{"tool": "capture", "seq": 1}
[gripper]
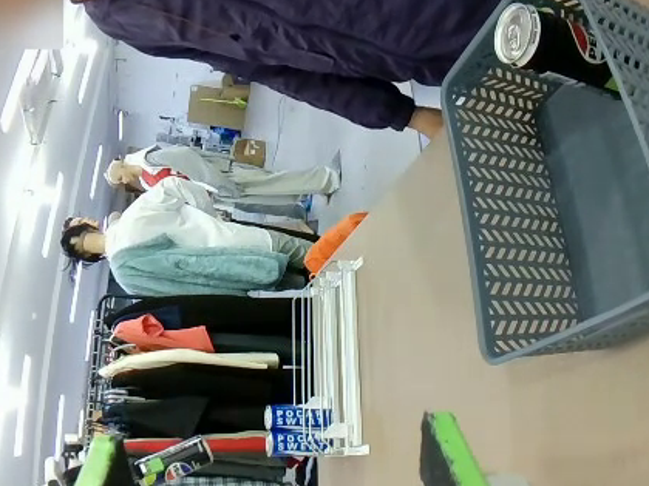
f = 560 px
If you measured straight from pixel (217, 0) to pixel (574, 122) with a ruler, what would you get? roughly 0.425m
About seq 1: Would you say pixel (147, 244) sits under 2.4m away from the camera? yes
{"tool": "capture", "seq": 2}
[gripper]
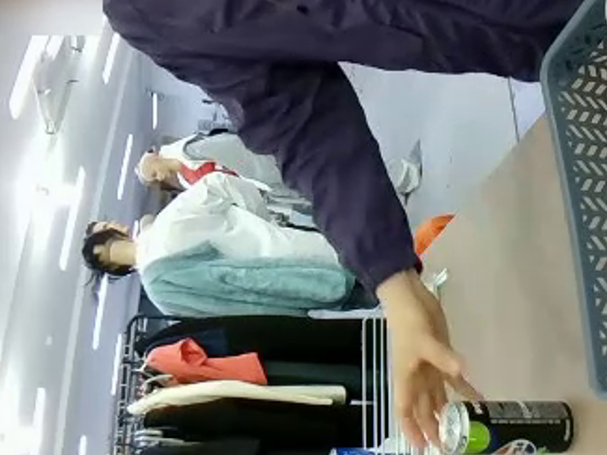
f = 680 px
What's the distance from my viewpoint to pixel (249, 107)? roughly 0.748m
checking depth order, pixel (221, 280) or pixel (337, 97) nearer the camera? pixel (337, 97)
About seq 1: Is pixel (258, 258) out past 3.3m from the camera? no
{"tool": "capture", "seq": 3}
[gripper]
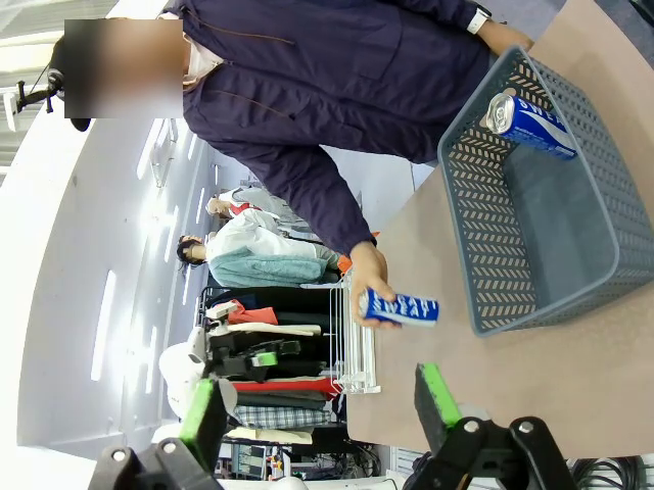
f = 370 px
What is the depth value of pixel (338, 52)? roughly 0.540m
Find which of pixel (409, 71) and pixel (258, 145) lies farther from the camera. pixel (258, 145)
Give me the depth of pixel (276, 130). roughly 0.638m
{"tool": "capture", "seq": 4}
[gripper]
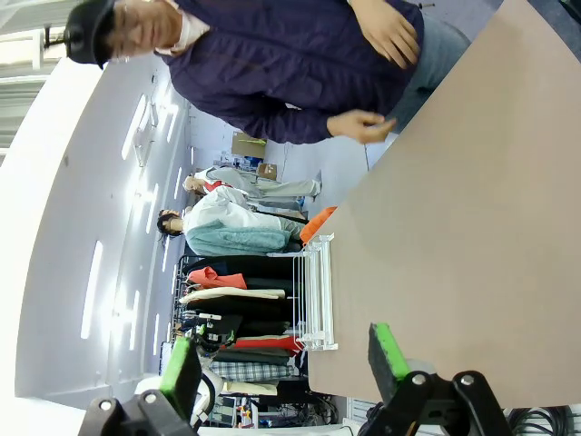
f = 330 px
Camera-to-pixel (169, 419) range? roughly 0.081m
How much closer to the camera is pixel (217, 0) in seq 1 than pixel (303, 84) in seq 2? 0.125m
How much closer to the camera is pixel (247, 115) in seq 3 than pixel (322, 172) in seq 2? 0.125m
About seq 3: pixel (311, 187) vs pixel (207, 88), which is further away pixel (311, 187)
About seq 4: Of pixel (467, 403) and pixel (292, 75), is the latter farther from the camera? yes
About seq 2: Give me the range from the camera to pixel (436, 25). roughly 0.648m
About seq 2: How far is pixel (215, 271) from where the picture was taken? roughly 1.677m
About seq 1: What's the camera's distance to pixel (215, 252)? roughly 1.684m
